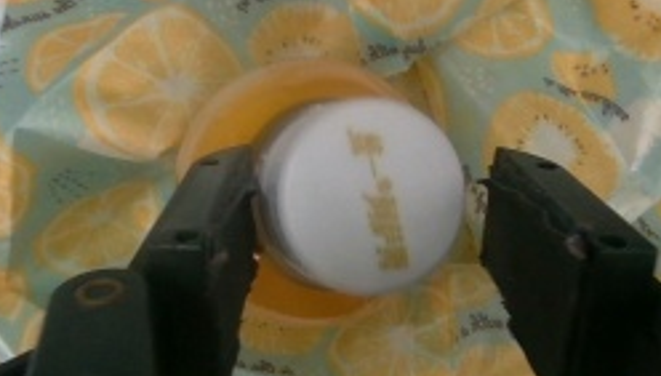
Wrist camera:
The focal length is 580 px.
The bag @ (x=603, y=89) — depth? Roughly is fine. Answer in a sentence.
Looking through the camera, the bag @ (x=603, y=89) is about 206 mm away.
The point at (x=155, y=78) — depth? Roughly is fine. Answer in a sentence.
Looking through the camera, the point at (x=155, y=78) is about 150 mm away.
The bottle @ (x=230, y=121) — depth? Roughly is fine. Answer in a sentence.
Looking through the camera, the bottle @ (x=230, y=121) is about 132 mm away.
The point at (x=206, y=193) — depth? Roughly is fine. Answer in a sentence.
Looking through the camera, the point at (x=206, y=193) is about 88 mm away.
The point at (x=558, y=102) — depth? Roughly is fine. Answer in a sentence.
Looking through the camera, the point at (x=558, y=102) is about 208 mm away.
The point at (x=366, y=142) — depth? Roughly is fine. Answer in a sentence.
Looking through the camera, the point at (x=366, y=142) is about 95 mm away.
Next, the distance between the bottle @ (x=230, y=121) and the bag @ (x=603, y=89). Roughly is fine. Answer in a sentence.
Going straight from the bottle @ (x=230, y=121) to the bag @ (x=603, y=89) covers 142 mm.
